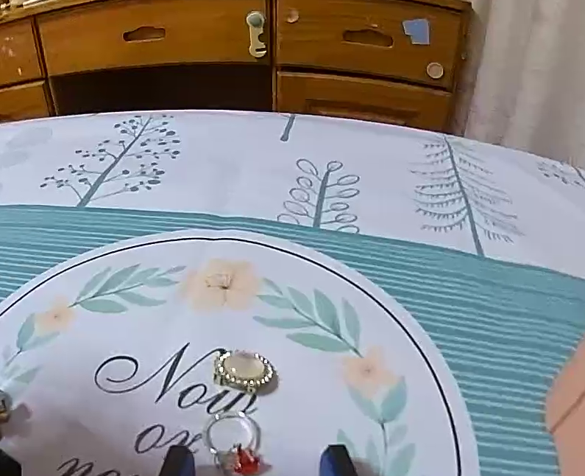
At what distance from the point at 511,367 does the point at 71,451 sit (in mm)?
160

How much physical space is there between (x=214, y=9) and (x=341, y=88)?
0.28 m

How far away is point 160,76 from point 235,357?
843 millimetres

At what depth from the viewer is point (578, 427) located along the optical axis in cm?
11.4

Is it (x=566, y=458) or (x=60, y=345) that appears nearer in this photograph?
(x=566, y=458)

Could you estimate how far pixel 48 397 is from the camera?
0.13 meters

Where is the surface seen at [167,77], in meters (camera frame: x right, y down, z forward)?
(-0.244, -0.339, 0.860)

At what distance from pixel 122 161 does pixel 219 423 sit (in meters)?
0.20

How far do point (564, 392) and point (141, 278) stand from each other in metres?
0.17

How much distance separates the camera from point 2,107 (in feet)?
2.92

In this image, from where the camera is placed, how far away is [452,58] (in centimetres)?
75.6

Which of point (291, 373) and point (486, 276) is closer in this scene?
point (291, 373)

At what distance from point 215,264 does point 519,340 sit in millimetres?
131

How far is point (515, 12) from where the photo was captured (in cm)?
54.4

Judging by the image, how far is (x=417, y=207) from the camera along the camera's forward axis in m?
0.23

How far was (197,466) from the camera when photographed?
0.12 metres

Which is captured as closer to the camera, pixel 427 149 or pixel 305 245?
pixel 305 245

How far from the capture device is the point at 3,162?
285 mm

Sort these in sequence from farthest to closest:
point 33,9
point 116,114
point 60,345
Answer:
point 33,9
point 116,114
point 60,345

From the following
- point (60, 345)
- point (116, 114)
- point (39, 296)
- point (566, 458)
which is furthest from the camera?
point (116, 114)

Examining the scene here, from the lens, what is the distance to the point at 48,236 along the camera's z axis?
20.8cm

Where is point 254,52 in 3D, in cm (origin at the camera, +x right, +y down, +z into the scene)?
(-6.4, -35.3, 79.9)

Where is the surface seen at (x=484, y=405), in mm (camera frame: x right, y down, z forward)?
(68, 55, 139)
